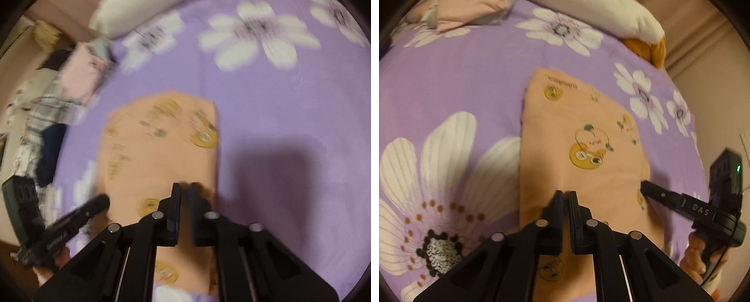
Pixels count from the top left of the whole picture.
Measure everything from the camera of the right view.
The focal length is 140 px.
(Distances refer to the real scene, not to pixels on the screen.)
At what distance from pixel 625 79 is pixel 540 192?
412 millimetres

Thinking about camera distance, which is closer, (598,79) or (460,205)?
(460,205)

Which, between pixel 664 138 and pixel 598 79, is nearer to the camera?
pixel 598 79

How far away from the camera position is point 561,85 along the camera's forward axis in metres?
0.169

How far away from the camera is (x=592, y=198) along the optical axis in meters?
0.133

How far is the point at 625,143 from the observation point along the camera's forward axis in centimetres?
18.4

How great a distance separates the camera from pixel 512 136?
15.0 centimetres

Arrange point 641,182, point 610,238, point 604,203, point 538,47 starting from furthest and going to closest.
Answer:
1. point 538,47
2. point 641,182
3. point 604,203
4. point 610,238

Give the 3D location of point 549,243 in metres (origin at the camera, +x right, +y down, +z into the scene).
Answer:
(-0.008, 0.044, 0.067)

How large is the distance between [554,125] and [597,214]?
97mm

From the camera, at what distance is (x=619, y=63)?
38.2 centimetres

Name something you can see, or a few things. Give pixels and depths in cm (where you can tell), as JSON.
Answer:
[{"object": "purple flowered bedsheet", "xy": [455, 76], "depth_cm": 14.2}, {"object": "orange cushion", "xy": [650, 51], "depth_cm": 36.7}, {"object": "small peach garment", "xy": [583, 148], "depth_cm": 15.0}, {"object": "white pillow", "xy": [613, 16]}]

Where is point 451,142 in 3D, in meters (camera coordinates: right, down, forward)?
(-0.119, -0.019, 0.118)

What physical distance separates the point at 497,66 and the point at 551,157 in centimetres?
18.2

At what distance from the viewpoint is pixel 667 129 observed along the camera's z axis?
369mm

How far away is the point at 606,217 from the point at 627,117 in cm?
15.8

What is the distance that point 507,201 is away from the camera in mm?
124

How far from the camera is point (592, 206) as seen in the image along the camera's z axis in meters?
0.130
